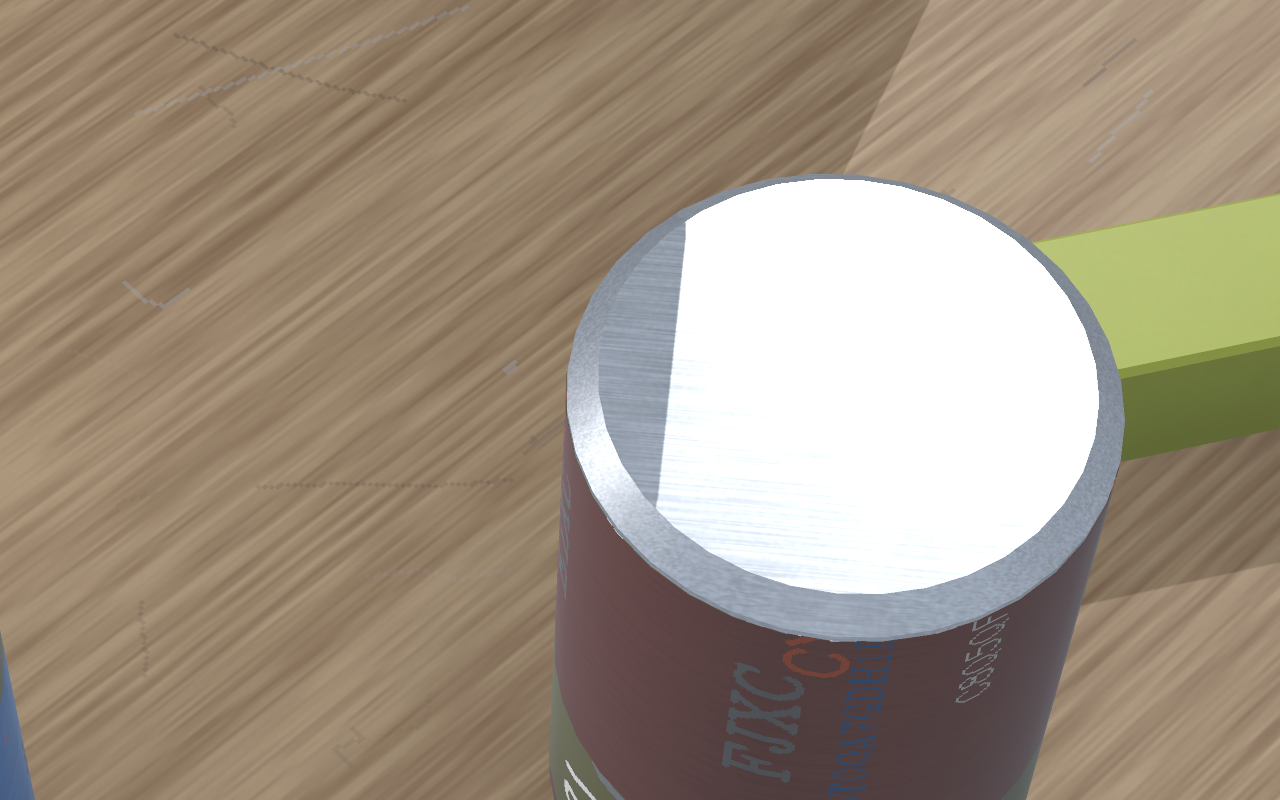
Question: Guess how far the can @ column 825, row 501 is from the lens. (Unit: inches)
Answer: Around 18.2 inches.

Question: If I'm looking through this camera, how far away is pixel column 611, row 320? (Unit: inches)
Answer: Around 18.8 inches.

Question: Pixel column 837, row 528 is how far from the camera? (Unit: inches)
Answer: Around 18.2 inches.

